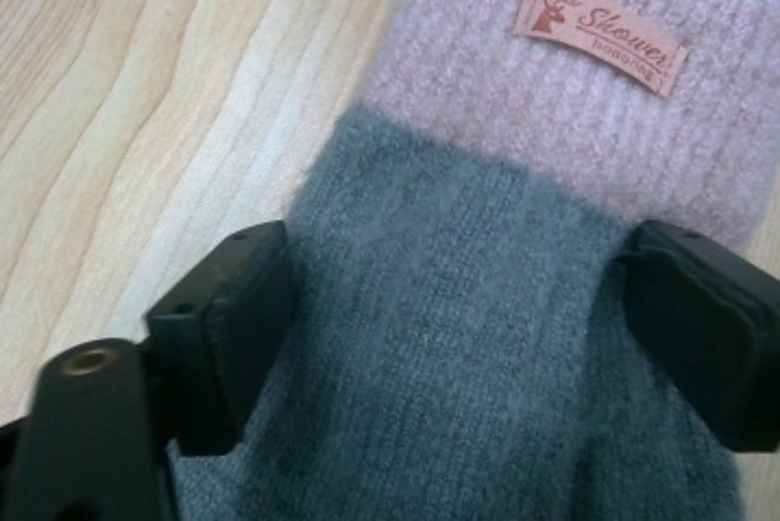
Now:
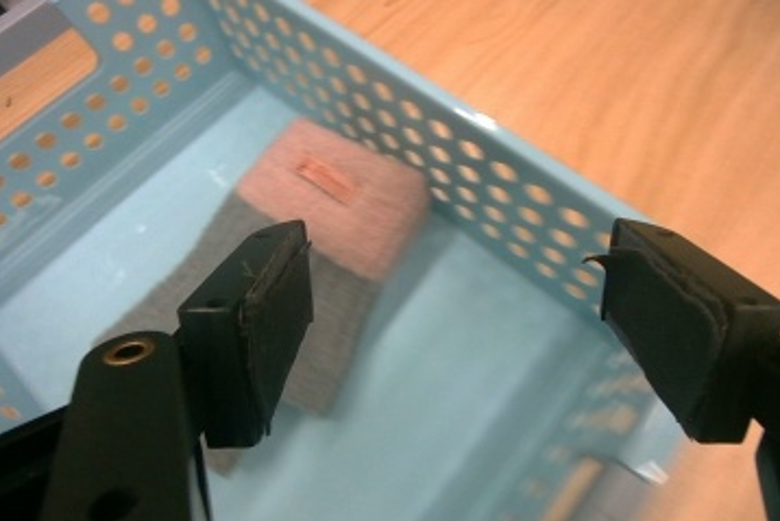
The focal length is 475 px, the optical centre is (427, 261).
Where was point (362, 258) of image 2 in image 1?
moved
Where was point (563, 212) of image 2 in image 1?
out of view
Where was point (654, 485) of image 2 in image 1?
out of view
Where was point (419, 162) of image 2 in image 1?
out of view
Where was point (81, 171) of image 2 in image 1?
out of view
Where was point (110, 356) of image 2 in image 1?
on the gripper
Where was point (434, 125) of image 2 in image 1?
out of view
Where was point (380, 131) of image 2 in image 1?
out of view
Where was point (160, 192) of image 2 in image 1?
out of view
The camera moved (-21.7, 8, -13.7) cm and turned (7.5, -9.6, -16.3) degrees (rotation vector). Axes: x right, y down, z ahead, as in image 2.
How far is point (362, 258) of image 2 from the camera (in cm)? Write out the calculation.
Same point in image 1: it moved, so can't triangulate
Estimated depth ≈ 20.8 cm
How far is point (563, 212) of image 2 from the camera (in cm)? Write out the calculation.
Same point in image 1: out of view, so can't triangulate
Estimated depth ≈ 16.4 cm
